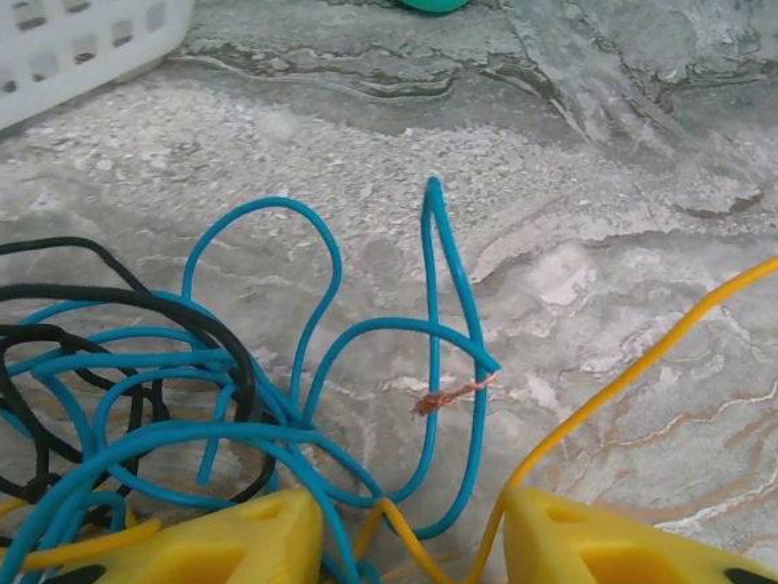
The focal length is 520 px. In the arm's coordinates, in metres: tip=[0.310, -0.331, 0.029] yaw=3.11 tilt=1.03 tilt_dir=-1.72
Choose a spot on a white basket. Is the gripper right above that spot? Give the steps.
White basket: pixel (40, 52)
Spot straight below the gripper: (405, 524)
Gap right in the image: about -0.088 m
Gap up in the image: about 0.091 m
Image right, in the arm's axes = (cos(yaw), sin(yaw)) = (cos(3.11), sin(3.11)) = (-1.000, 0.032)
Image up, in the arm's axes = (-sin(yaw), cos(yaw)) = (-0.032, -1.000)
Move = gap right * image right + gap up * image up = -0.088 * (-1.000, 0.032) + 0.091 * (-0.032, -1.000) = (0.085, -0.094) m
Goal = tip + move = (0.310, -0.331) + (0.085, -0.094) = (0.395, -0.425) m
Length of the move = sqrt(0.085^2 + (-0.094)^2) = 0.127 m
Lined up (within 0.02 m)? 0.127 >= 0.02, so no
